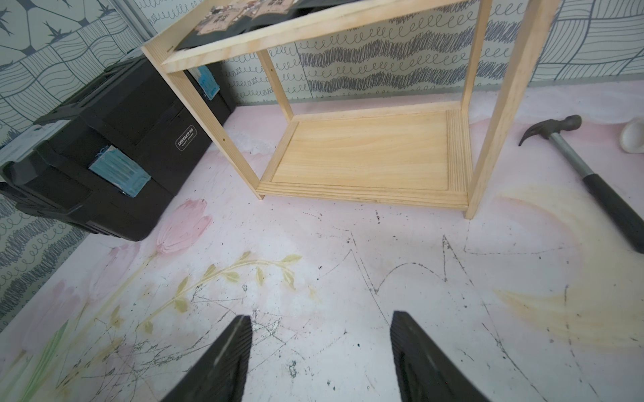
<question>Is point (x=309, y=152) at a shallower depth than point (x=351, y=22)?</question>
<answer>No</answer>
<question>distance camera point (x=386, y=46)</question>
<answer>0.41 m</answer>
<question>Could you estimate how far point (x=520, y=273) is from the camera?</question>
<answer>0.22 m</answer>
